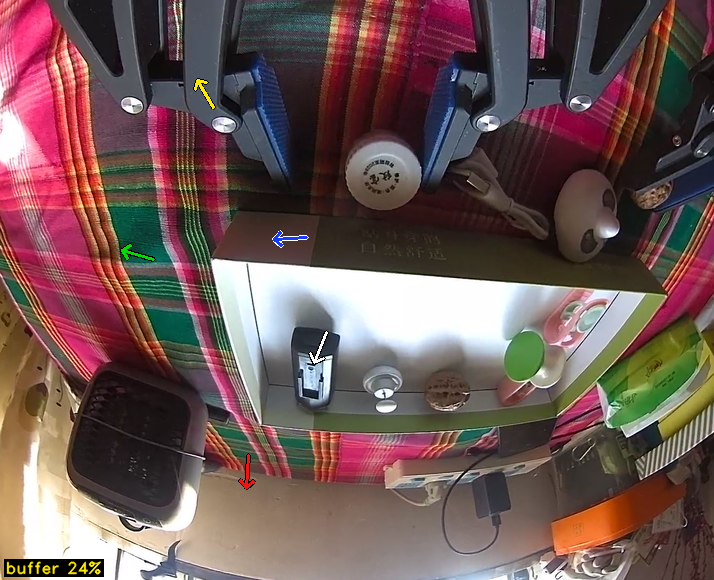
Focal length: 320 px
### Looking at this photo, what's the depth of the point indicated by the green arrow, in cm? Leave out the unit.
14.6

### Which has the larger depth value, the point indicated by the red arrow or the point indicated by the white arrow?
point indicated by the red arrow

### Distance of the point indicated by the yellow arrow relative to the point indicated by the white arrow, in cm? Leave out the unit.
14.9

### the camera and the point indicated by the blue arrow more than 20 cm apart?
no

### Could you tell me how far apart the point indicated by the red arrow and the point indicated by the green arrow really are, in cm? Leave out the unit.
47.4

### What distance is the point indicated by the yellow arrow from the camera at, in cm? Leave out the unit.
5.6

